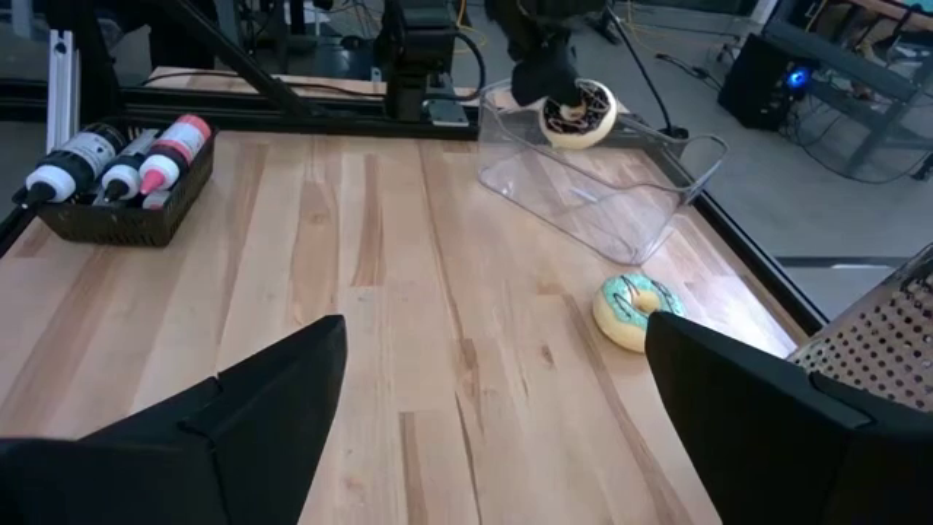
- Robot self-check: advance 63 centimeters in gripper direction; still short of the donut at pixel (633, 296)? Reply YES or NO.
- NO
- How far do the fingertips need to slide left or right to match up with the donut at pixel (633, 296)? Roughly is fine.
- right by 14 centimeters
